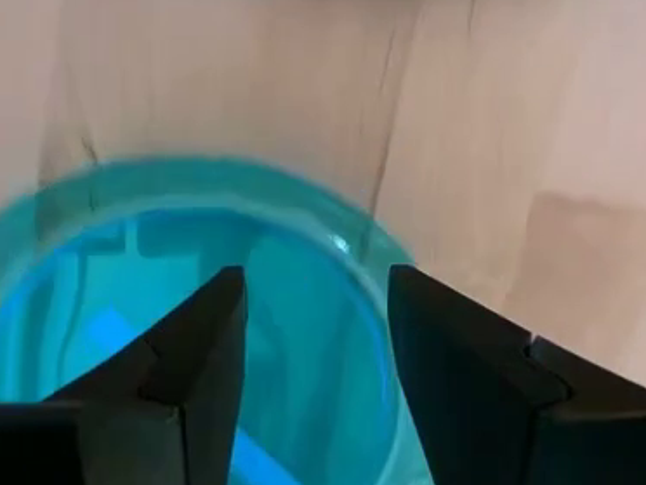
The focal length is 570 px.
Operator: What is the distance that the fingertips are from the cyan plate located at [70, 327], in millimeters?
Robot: 84
